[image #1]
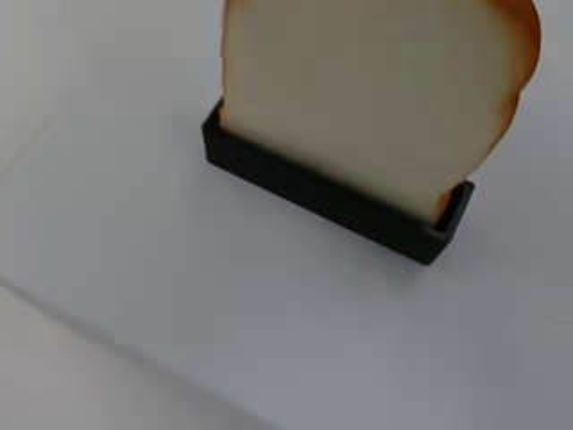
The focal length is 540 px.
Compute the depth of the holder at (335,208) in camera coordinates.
Approx. 36.2 centimetres
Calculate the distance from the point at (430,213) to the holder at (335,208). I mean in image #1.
Approx. 6.1 centimetres
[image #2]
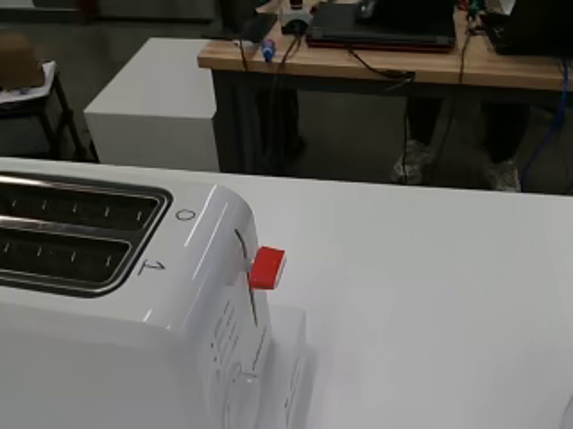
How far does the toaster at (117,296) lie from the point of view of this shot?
Approx. 31.7 centimetres
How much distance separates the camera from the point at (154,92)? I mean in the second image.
Approx. 167.2 centimetres
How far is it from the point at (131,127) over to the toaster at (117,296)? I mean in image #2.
Approx. 136.7 centimetres
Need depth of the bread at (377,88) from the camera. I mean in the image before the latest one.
Approx. 29.0 centimetres
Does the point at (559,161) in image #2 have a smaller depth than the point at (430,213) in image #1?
No
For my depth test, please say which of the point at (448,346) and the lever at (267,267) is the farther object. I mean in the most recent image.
The point at (448,346)
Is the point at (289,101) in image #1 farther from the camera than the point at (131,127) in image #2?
No
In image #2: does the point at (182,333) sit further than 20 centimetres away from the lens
Yes
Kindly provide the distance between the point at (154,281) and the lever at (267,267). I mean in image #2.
Approx. 9.4 centimetres
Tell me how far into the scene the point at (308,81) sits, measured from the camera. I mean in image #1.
Approx. 30.4 centimetres
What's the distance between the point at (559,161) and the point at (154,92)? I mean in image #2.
Approx. 165.1 centimetres
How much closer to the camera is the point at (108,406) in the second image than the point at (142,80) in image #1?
6.4 centimetres
